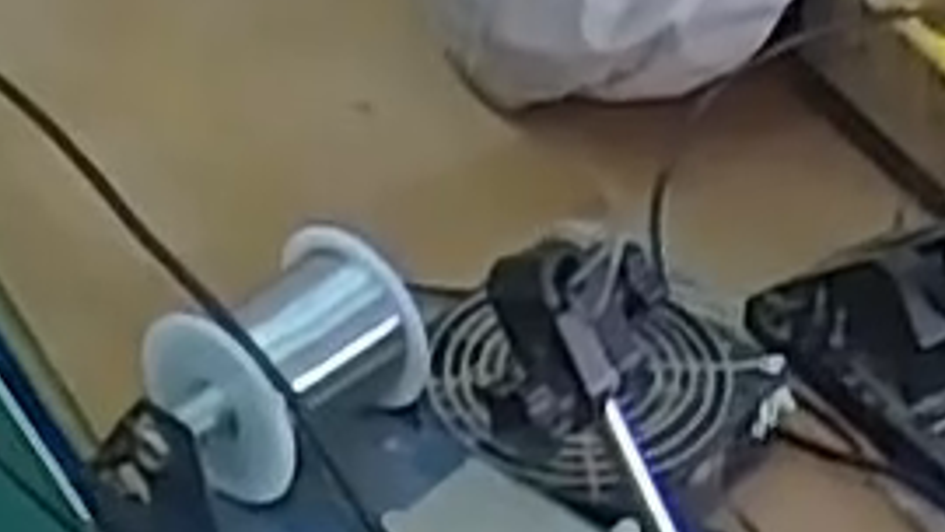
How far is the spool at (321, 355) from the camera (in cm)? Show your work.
Endpoints: (187, 432), (401, 278)
True size ≈ 8.5 cm
Apparent size = √((401 - 187)² + (432 - 278)²) = 264 px
Focal length ≈ 2100 px
Distance from the camera = focal length × true size / apparent size = 2100 × 8.5 / 264 = 67.6 cm
